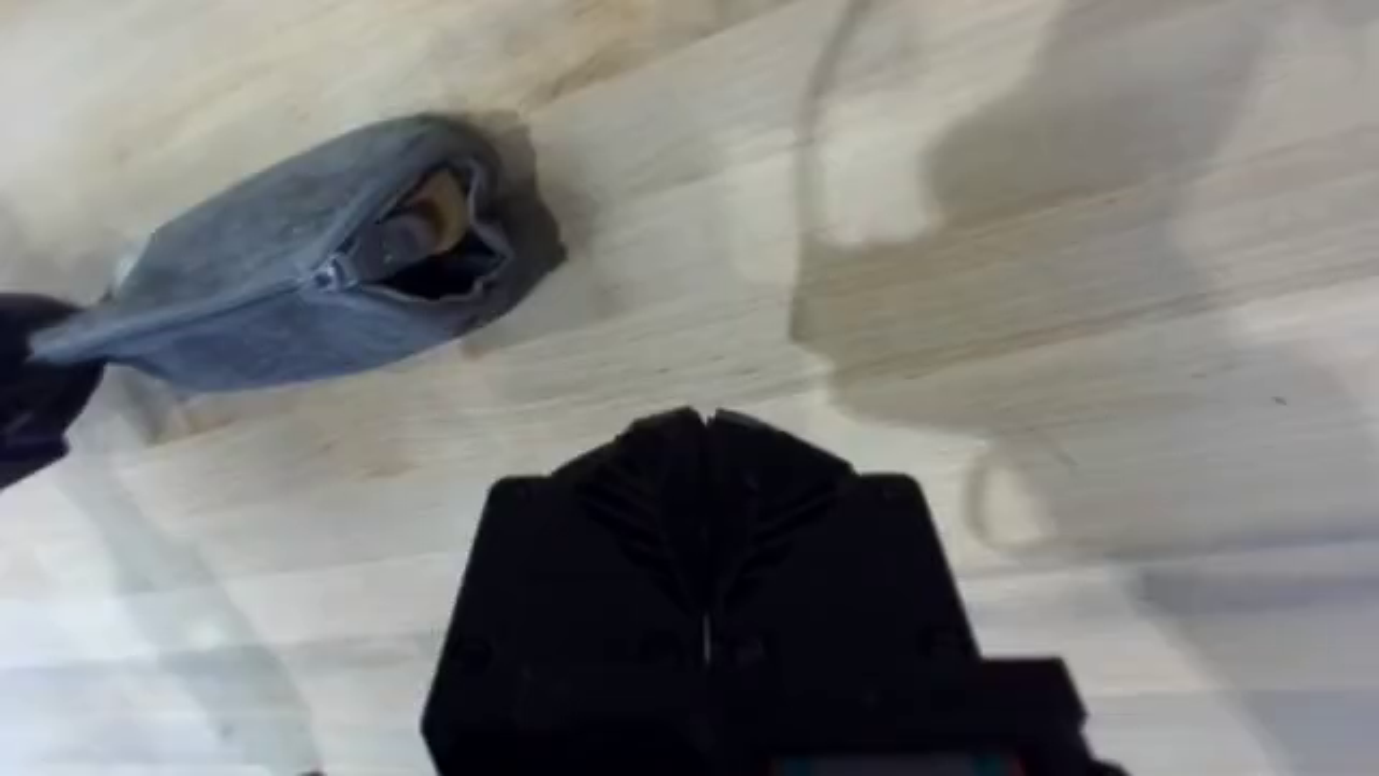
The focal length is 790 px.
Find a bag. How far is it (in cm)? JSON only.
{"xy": [281, 272], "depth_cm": 27.3}
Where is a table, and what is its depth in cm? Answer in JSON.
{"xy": [1078, 324], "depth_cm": 27.1}
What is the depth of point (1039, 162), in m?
0.259
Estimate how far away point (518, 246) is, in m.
0.333
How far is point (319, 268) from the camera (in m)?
0.266
